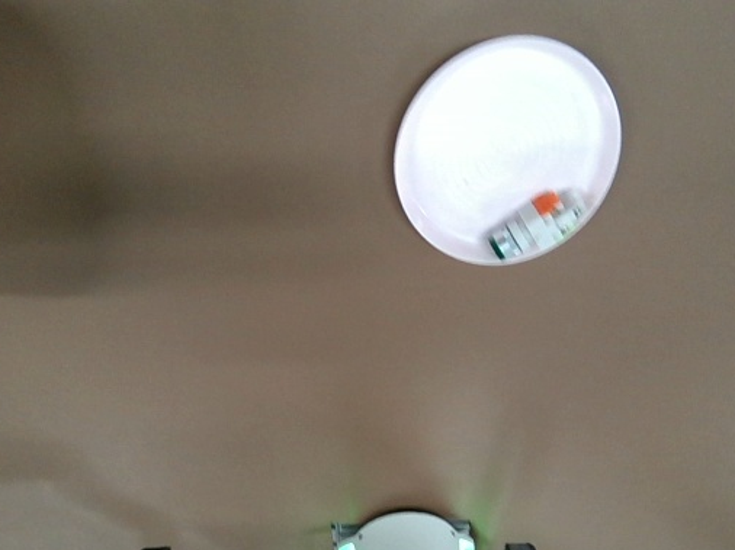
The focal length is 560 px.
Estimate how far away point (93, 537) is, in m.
0.756
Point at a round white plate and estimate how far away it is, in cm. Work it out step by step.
Location: (513, 122)
Edge pixels: (395, 150), (619, 150)
Span in the image = 619 - 395 = 224 px
Actual span ~ 18.8 cm
Distance from the camera = focal length * actual span / span in the image = 560 * 18.8 / 224 = 47.0 cm
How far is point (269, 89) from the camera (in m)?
0.440
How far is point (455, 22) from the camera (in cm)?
41.8
